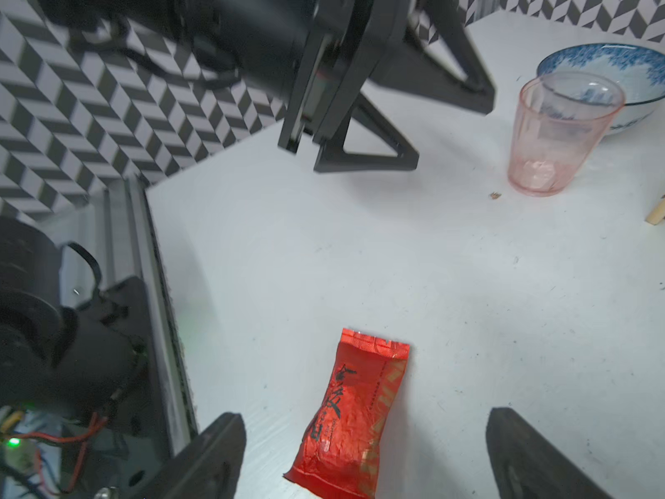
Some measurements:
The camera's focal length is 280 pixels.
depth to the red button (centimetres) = Red button not visible
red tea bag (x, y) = 352,414
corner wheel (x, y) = Not in this picture
